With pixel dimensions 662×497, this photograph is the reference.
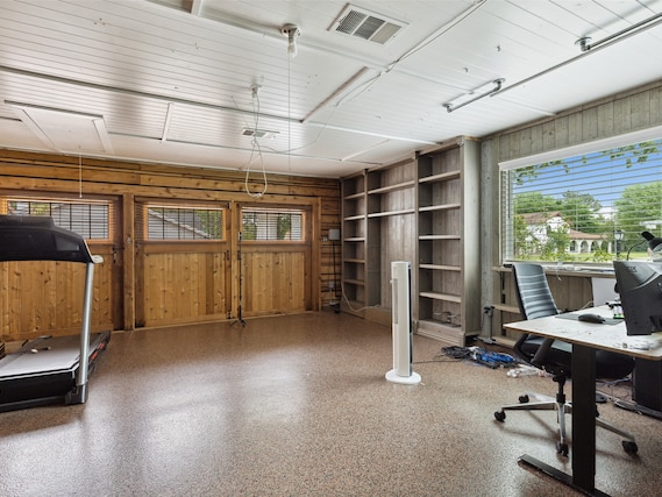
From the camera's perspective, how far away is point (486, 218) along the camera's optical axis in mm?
4668

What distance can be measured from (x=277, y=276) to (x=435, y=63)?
4.69m

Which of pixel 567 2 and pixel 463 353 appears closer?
pixel 567 2

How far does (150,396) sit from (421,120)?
380cm

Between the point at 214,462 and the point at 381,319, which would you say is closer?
the point at 214,462

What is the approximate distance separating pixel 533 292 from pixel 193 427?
274 centimetres

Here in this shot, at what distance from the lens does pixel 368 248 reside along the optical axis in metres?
6.43

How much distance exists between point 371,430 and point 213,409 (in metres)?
1.24

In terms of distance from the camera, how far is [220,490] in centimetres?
186

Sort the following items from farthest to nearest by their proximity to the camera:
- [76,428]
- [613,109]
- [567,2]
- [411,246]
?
[411,246] > [613,109] > [76,428] > [567,2]

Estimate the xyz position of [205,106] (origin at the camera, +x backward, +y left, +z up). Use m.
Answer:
(-3.42, 1.21, 1.36)

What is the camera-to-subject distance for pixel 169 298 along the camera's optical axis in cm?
572

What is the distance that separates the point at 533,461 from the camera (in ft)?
6.89

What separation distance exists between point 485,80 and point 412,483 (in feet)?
9.77

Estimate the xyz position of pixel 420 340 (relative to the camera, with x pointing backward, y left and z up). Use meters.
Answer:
(-4.89, -1.19, -1.23)

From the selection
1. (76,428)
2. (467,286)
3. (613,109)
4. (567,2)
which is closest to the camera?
(567,2)

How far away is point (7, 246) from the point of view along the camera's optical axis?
2786 mm

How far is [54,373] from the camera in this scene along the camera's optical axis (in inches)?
113

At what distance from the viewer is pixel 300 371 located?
366cm

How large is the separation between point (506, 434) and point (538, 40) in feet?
8.57

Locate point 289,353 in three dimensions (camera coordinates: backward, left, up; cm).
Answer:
(-432, 51, -125)

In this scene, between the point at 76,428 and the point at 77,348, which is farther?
the point at 77,348

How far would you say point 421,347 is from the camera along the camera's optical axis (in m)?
4.53
